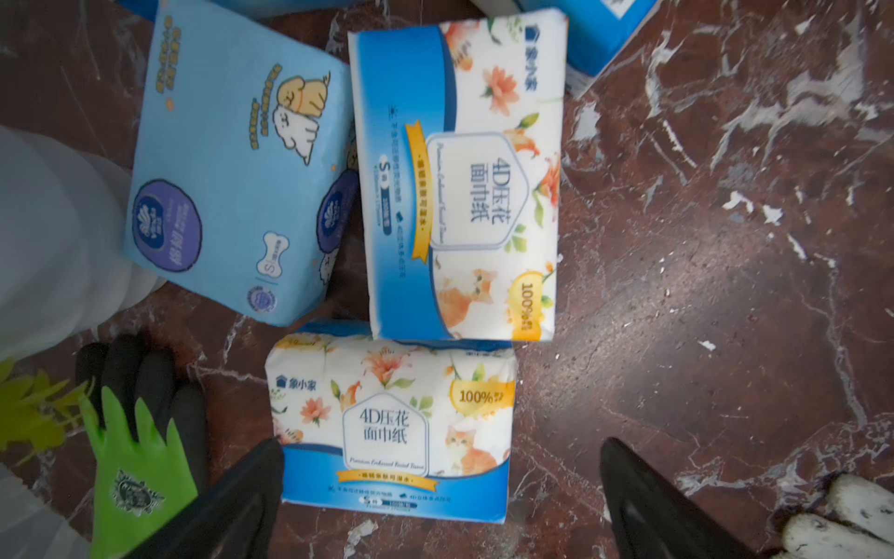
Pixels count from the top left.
If the tissue pack seen at [243, 191] were reflected across the gripper in the camera view, which side of the gripper would it end up on, left or right?
Answer:
Right
If a bug swapped left and right in a detector, which object would it wrongly call the left one, the flower-printed pack seen at [461, 119] or the tissue pack seen at [243, 191]?
Answer:
The flower-printed pack
If the picture were flipped upside down, would the tissue pack seen at [243, 191] be above the floral pack seen at [392, 416]?
Answer:
No
